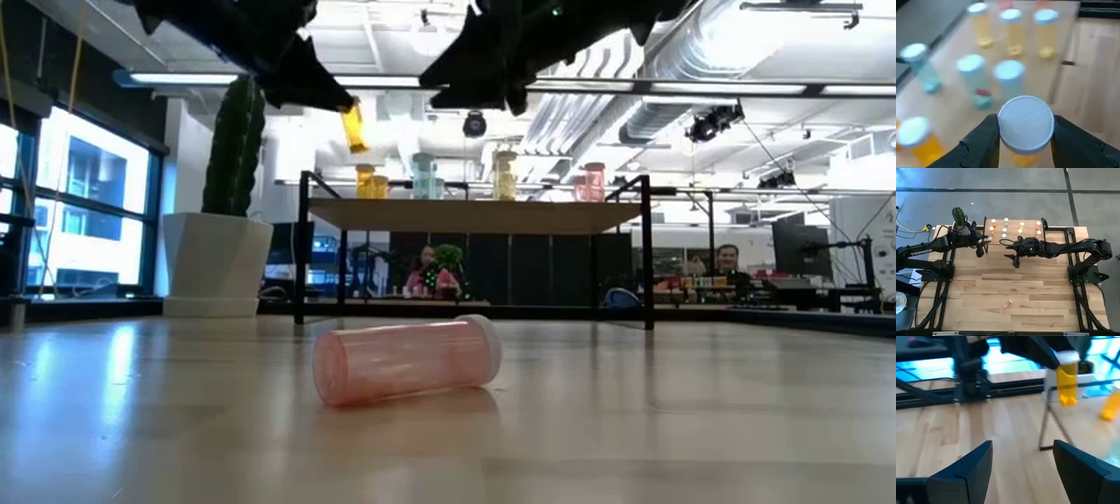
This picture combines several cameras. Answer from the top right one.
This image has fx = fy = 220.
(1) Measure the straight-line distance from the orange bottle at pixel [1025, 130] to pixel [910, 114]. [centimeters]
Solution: 21.3 cm
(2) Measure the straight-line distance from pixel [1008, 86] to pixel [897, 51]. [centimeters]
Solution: 234.9 cm
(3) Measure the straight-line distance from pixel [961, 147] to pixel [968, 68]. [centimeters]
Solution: 15.0 cm
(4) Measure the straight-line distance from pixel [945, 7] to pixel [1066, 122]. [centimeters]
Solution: 297.8 cm
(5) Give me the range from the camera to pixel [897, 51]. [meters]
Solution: 2.244 m
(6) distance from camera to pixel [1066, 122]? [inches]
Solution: 3.8 in
